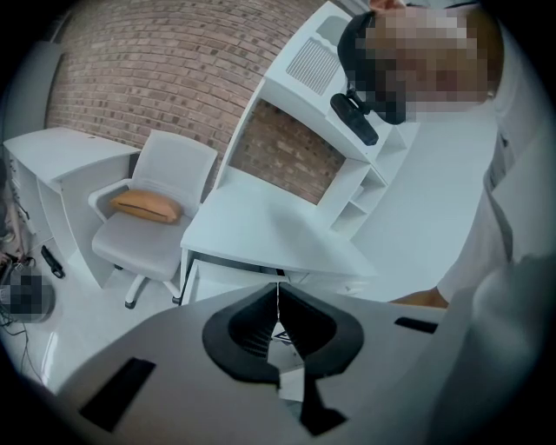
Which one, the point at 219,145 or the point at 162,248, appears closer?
the point at 162,248

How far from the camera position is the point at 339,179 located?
843 mm

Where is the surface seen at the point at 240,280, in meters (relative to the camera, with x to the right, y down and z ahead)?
(-0.132, 0.208, 0.430)

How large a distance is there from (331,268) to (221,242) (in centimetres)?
40.3

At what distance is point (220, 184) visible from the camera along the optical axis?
611mm

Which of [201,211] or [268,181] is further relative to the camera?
[268,181]

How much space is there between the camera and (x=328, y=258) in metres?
0.536

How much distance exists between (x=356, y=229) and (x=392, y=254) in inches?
14.24

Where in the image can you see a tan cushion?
(147, 206)

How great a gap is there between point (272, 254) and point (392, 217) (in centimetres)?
99.5

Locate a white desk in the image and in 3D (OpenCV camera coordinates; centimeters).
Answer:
(260, 227), at (-6.4, 2.2, 47.3)

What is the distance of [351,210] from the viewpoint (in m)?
0.974

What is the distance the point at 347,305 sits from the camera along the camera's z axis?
0.201ft

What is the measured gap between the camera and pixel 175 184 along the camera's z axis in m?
0.640

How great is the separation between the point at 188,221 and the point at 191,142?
46.6 cm

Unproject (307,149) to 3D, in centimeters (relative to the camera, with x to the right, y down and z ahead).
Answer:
(20.5, -48.7, 82.4)

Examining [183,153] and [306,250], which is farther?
[183,153]

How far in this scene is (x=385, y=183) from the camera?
0.744 meters

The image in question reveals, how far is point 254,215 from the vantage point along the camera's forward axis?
52.5 cm
